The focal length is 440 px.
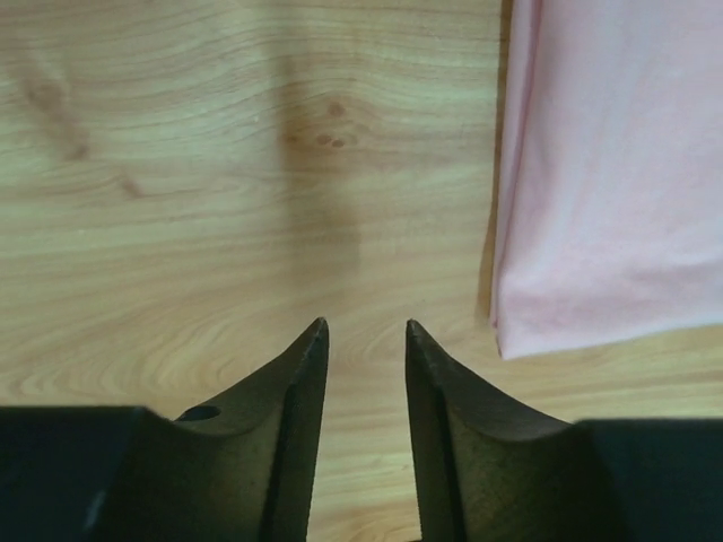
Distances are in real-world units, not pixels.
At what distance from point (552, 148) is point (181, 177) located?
138 millimetres

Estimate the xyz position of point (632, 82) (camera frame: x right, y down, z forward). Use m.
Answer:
(0.094, -0.069, 0.156)

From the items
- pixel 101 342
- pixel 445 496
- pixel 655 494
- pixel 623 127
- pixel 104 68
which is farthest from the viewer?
pixel 101 342

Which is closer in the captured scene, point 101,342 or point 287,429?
point 287,429

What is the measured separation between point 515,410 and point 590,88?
0.434 feet

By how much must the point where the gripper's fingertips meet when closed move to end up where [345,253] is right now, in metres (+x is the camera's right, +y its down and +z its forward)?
(-0.009, -0.029, 0.031)

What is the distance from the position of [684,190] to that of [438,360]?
5.51 inches

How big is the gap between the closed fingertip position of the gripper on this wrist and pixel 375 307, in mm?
47

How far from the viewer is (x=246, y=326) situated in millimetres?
192

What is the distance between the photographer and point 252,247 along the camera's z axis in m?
0.174

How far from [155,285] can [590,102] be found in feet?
0.592

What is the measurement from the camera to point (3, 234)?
0.521 ft

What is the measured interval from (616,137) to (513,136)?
0.126 feet

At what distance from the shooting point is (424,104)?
0.154m

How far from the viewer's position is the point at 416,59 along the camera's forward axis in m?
0.146

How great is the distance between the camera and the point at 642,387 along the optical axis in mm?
245

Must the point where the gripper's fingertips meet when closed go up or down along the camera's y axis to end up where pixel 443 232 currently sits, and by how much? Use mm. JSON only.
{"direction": "up", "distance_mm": 38}

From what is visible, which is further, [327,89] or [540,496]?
[327,89]

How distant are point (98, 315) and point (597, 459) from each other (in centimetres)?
19.6

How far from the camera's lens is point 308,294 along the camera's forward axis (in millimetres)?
187

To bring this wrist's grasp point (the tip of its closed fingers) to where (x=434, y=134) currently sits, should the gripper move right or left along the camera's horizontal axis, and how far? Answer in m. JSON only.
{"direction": "right", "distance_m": 0.025}

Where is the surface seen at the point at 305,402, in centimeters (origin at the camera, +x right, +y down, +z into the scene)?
(-1.4, 2.8, 9.6)

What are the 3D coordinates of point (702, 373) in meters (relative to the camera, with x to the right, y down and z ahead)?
(0.187, 0.056, 0.244)

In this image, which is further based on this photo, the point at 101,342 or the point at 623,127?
the point at 101,342

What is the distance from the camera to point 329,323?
196 mm

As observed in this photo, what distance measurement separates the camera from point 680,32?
0.491 feet

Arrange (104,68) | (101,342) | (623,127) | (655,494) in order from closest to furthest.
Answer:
(655,494) → (104,68) → (623,127) → (101,342)
